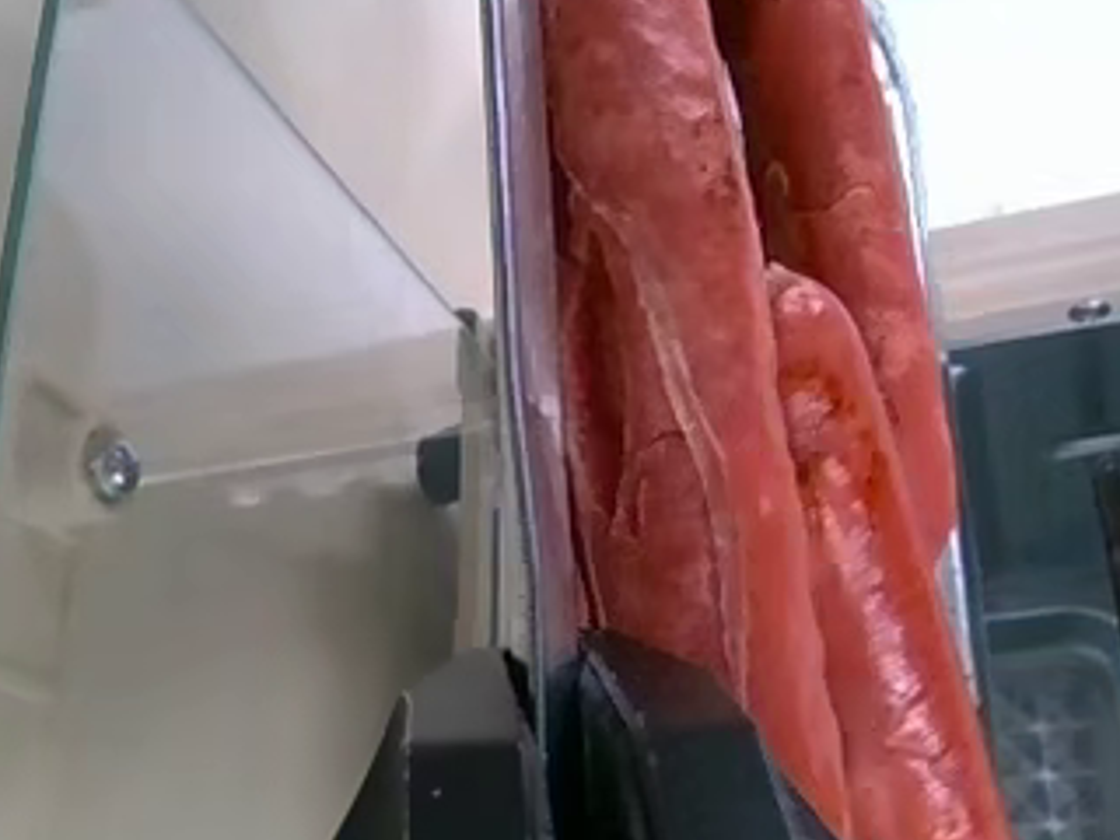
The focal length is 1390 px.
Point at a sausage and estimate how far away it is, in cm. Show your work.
Location: (677, 456)
Edges: (565, 397), (772, 363)
Apparent span = √((772 - 565)² + (397 - 363)²) = 210 px
Actual span ≈ 1.6 cm
Distance from the camera = focal length · actual span / apparent span = 1390 · 1.6 / 210 = 10.6 cm
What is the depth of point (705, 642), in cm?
9.7
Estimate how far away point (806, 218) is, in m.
0.13
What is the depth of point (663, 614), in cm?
9.8
